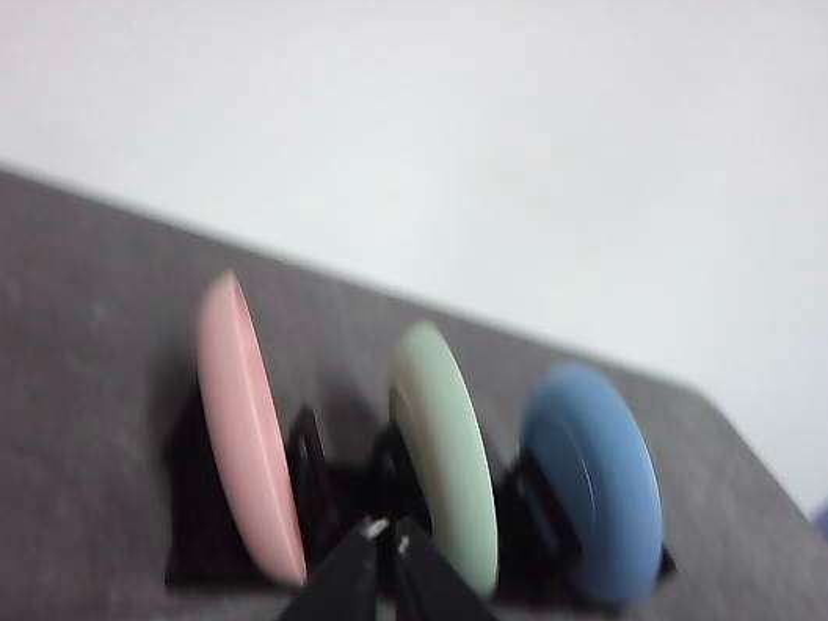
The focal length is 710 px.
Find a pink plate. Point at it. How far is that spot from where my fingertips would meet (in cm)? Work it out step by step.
Where the fingertips would meet: at (392, 543), depth ~ 12.3 cm
Pink plate: at (243, 427), depth ~ 35.1 cm
Ahead = object depth - fingertip depth = 35.1 - 12.3 = 22.8 cm
Right of the fingertips ~ -7.2 cm
Down from the fingertips ~ -0.3 cm
Total distance = sqrt(ahead**2 + right**2 + down**2) = sqrt(22.8**2 + (-7.2)**2 + (-0.3)**2) = 23.9 cm
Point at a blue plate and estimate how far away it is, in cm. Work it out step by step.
Pixel: (582, 435)
Edges: (557, 369), (637, 599)
Size in pixels = sqrt((637 - 557)**2 + (599 - 369)**2) = 244 px
Actual size ~ 17.8 cm
Depth = focal length * actual size / size in pixels = 710 * 17.8 / 244 = 51.8 cm
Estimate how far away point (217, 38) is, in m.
0.665
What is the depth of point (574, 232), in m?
0.903
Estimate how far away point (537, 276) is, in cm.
93.8
